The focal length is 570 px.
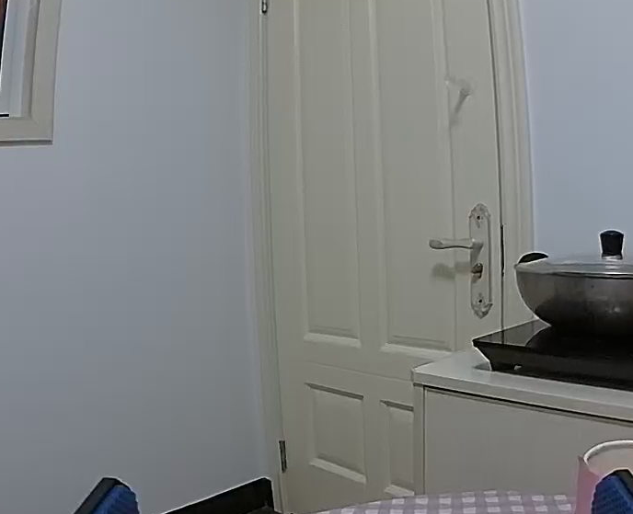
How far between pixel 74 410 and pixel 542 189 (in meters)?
1.350

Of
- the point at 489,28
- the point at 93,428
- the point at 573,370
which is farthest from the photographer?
the point at 93,428

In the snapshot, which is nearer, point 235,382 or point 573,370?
point 573,370

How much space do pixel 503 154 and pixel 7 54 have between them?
4.562 ft

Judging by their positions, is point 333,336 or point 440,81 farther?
point 333,336

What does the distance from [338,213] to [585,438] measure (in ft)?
3.541

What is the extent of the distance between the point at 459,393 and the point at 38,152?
4.208 ft

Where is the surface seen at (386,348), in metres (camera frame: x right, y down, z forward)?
(0.187, 0.243, 1.494)

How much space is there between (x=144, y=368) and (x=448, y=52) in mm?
1217

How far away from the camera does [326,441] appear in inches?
67.02

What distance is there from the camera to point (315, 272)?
168.2 cm

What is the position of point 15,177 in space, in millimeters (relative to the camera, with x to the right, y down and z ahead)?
(-821, -234, 1389)

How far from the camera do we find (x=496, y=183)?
1220 mm

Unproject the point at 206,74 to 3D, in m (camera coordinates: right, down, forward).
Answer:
(-0.362, -0.598, 1.767)

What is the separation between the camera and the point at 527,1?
112.7 centimetres

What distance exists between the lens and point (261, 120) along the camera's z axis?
182.4 cm

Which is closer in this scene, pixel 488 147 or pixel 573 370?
pixel 573 370

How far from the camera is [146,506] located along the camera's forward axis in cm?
161.1

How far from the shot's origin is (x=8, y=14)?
141.7 centimetres

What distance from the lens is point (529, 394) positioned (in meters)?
0.663

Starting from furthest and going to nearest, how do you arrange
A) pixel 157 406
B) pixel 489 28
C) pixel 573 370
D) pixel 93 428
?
pixel 157 406 → pixel 93 428 → pixel 489 28 → pixel 573 370

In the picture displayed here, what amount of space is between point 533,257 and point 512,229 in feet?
0.684

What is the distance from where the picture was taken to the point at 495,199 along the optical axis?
1.223 metres
